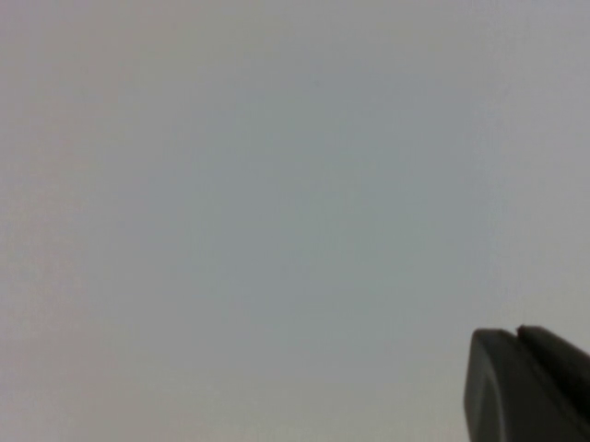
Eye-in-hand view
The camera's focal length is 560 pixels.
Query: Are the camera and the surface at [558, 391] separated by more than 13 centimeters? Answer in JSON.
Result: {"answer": false}
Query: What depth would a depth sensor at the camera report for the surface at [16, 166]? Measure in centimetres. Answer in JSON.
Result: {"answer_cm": 47.5}
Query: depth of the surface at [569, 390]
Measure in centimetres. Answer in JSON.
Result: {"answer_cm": 9.0}
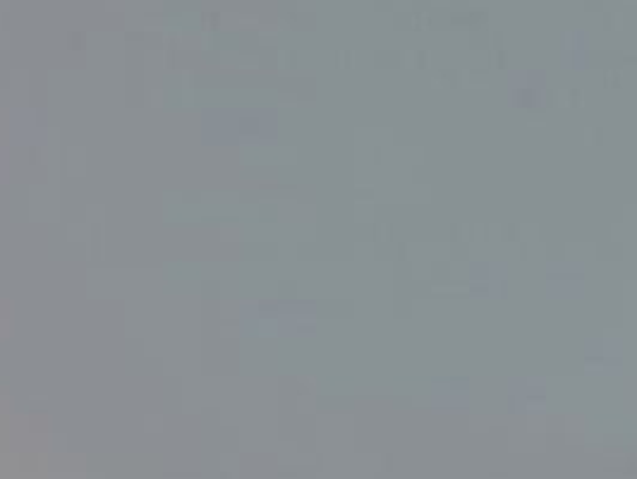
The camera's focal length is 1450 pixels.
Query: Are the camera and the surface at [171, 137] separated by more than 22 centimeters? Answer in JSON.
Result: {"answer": true}
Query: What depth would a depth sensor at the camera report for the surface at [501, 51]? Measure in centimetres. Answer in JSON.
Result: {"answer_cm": 46.7}
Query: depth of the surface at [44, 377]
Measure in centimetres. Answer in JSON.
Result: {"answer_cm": 51.7}
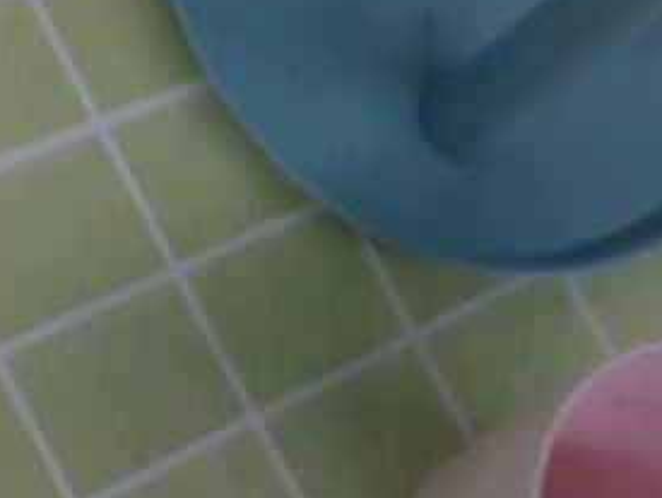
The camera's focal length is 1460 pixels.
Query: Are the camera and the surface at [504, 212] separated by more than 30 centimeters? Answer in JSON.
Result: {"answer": true}
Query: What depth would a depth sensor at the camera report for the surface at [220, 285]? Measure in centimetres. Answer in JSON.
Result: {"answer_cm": 39.8}
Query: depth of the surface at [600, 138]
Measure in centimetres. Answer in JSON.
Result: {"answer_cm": 45.5}
